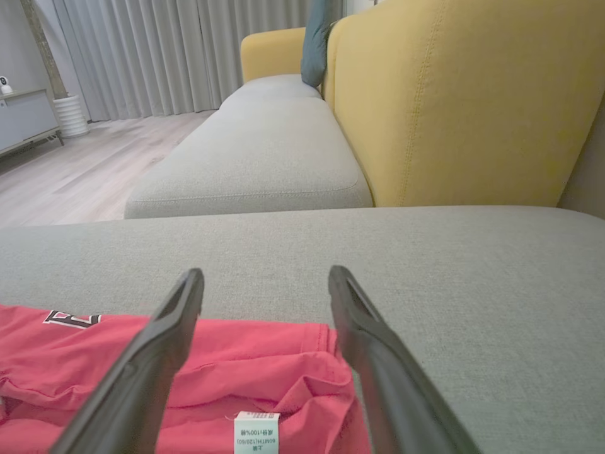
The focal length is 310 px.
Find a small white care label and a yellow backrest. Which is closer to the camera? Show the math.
Small white care label: pixel (253, 426), depth ≈ 17.6 cm
Yellow backrest: pixel (464, 87), depth ≈ 45.0 cm
Compare the depths: 17.6 < 45.0
Closer to the camera: small white care label
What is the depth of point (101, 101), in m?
3.647
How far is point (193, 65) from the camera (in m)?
3.370
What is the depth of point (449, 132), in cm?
48.7
